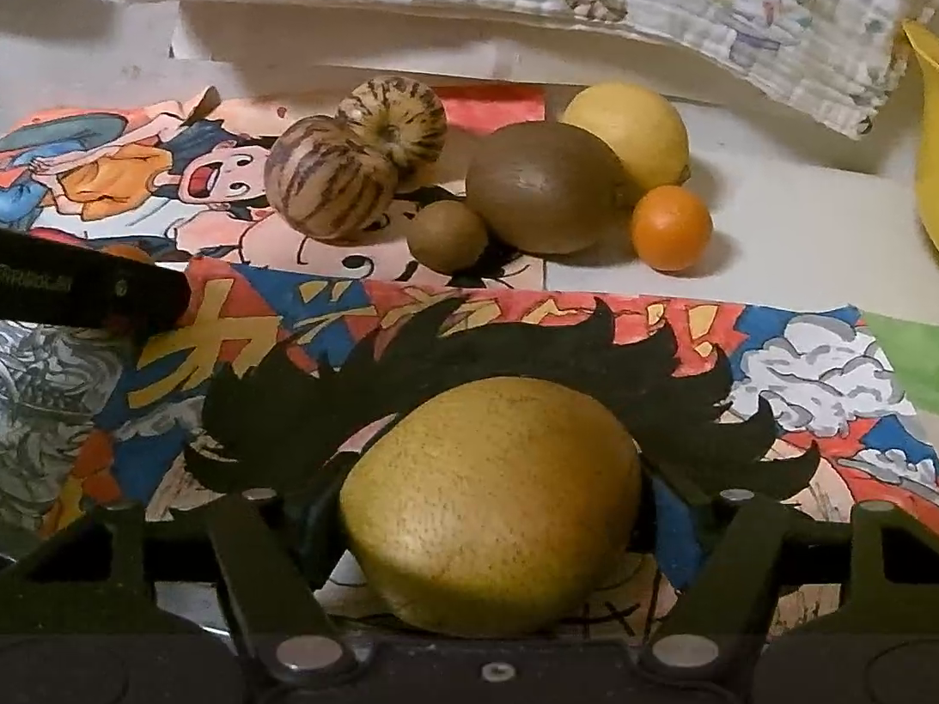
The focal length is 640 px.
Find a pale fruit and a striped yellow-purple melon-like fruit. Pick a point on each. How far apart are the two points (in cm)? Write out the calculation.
Pale fruit: pixel (493, 506), depth ≈ 10.3 cm
Striped yellow-purple melon-like fruit: pixel (326, 184), depth ≈ 23.1 cm
Gap in the image plane ≈ 10.2 cm
Depth gap = 23.1 - 10.3 = 12.8 cm
Straight-line distance = √(gap in the image plane² + depth gap²) = √(10.2² + 12.8²) = 16.4 cm
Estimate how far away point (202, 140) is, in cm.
33.2
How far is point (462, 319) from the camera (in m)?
0.219
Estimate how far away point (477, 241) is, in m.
0.237
